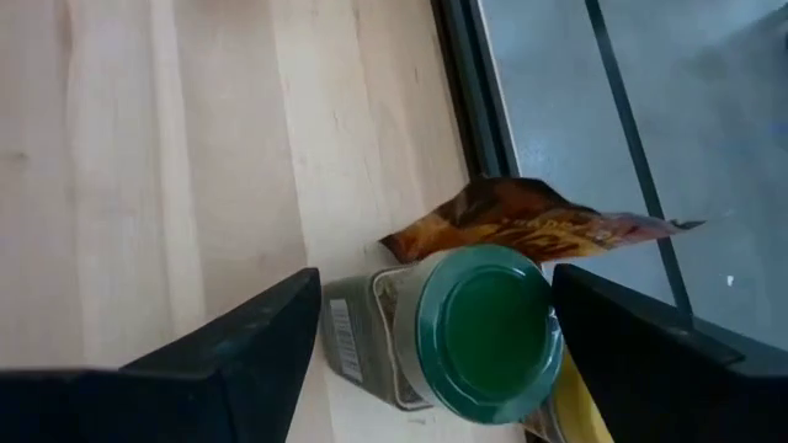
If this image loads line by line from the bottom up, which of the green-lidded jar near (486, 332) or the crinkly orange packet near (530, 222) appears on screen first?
the green-lidded jar
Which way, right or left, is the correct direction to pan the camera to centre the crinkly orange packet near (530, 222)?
right
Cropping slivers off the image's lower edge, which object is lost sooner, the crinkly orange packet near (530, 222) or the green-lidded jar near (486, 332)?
the green-lidded jar
